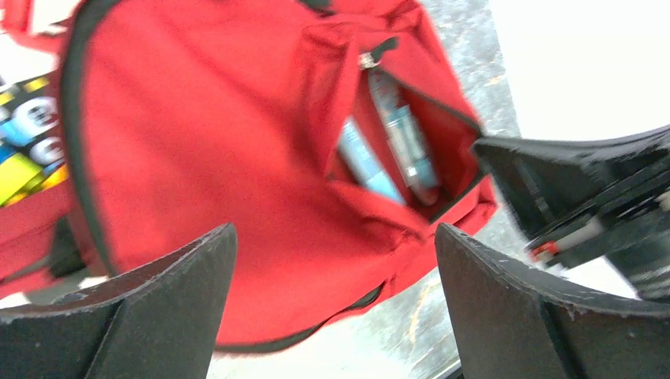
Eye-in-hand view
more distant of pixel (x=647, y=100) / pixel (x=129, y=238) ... pixel (x=647, y=100)
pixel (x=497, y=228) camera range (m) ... 0.55
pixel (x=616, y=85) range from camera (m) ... 0.50
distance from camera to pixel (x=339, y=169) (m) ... 0.30
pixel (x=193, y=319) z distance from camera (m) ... 0.10
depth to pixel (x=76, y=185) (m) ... 0.18
